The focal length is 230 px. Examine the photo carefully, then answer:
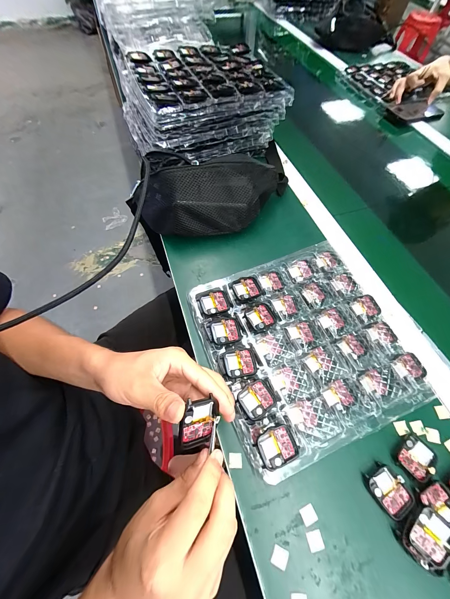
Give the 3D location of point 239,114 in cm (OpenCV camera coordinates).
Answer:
(3.0, -36.6, 46.2)

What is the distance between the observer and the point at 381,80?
738mm

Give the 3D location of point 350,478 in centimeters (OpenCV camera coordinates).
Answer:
(15.0, 21.4, 27.8)

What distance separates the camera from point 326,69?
0.872m

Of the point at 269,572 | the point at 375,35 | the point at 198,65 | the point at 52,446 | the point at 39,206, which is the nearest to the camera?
the point at 269,572

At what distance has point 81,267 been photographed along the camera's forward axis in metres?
1.231

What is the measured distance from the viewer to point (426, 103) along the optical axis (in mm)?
686

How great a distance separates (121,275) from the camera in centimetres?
122.3

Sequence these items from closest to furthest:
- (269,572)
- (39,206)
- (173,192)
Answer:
(269,572)
(173,192)
(39,206)

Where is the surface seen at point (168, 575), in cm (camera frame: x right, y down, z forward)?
(-3.8, 18.6, 15.7)

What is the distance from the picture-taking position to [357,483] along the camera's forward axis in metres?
0.275

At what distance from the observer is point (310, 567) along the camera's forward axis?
242mm

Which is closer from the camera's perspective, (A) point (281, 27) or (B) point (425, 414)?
(B) point (425, 414)

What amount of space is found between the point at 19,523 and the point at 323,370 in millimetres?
365

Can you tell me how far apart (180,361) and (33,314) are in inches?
5.33

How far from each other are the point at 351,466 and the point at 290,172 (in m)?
0.565

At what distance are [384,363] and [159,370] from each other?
0.300m

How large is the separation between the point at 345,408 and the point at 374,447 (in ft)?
0.185

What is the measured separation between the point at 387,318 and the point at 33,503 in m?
0.492

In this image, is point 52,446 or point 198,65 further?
point 198,65

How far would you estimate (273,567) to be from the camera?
242mm

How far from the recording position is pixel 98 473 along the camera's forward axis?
335 mm
